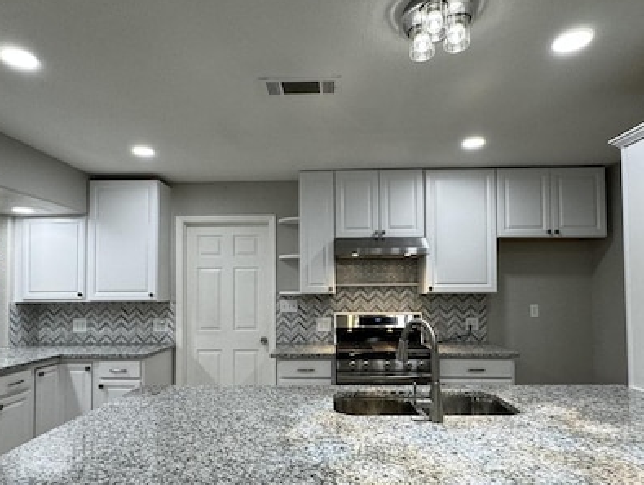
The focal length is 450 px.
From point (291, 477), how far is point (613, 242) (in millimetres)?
3579

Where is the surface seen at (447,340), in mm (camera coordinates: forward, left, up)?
(3791, -1067, -848)

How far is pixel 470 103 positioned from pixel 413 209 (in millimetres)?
1266

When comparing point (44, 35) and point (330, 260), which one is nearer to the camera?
point (44, 35)

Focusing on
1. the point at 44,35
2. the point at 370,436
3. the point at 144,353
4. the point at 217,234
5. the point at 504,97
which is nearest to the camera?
the point at 370,436

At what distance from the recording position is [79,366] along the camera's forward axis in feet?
11.3

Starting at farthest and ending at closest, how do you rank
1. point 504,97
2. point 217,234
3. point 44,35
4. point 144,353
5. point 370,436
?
point 217,234 > point 144,353 > point 504,97 > point 44,35 > point 370,436

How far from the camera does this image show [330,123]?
2672 millimetres

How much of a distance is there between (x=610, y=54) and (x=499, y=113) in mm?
670

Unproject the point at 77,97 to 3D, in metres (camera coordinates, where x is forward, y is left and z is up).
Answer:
(2.29, 1.21, 0.71)

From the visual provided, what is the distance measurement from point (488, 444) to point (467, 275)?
2447 mm

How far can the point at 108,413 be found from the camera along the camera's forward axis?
1.56 meters

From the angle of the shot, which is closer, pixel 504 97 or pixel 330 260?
pixel 504 97

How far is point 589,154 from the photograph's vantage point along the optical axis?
334 cm

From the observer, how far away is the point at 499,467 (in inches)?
41.7

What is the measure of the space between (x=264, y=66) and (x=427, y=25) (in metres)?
0.75

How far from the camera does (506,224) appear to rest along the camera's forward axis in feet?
11.8

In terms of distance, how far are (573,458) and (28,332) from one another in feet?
14.0

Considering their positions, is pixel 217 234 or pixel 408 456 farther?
pixel 217 234

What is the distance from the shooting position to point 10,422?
111 inches

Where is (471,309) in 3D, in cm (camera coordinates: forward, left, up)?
(384, -128, -59)

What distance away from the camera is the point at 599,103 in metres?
2.44

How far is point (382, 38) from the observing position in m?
1.79
